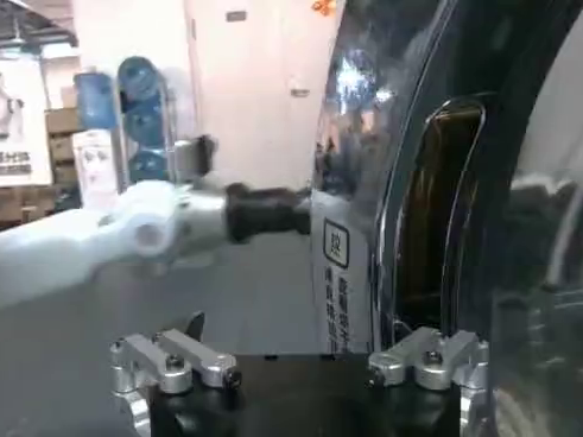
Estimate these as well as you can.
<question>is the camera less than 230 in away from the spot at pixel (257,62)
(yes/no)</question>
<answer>Yes</answer>
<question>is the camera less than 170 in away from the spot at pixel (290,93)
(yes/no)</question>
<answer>Yes</answer>
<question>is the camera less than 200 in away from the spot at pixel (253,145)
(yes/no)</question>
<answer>Yes</answer>
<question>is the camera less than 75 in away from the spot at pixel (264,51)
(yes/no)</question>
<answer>No</answer>
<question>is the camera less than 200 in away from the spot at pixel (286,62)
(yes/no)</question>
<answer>Yes</answer>
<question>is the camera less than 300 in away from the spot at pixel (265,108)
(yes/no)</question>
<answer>Yes</answer>
